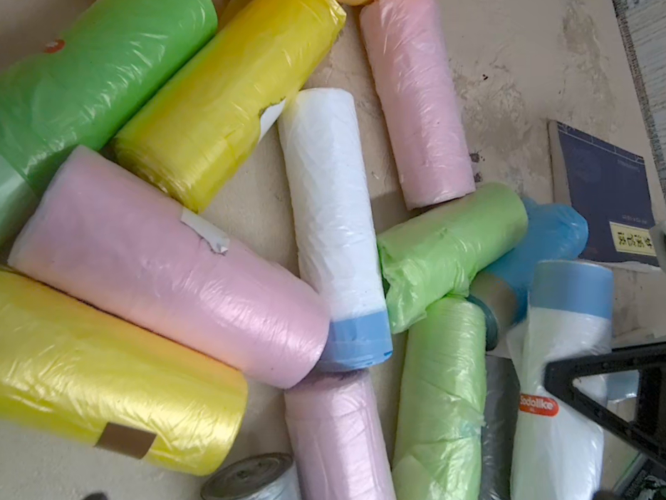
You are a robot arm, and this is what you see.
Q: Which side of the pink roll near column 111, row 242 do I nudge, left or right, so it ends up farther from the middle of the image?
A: right
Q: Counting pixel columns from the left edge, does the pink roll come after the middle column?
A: no
